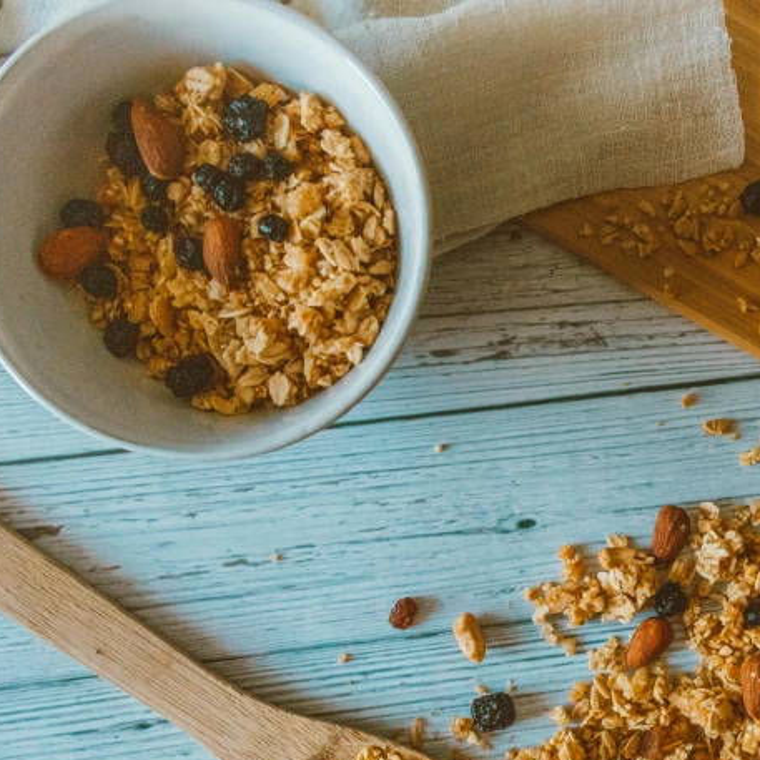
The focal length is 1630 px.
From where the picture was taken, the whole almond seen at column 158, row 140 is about 48.0 centimetres away.
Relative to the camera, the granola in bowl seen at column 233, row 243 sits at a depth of 48.1 centimetres.
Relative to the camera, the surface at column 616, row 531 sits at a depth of 56.3 centimetres.
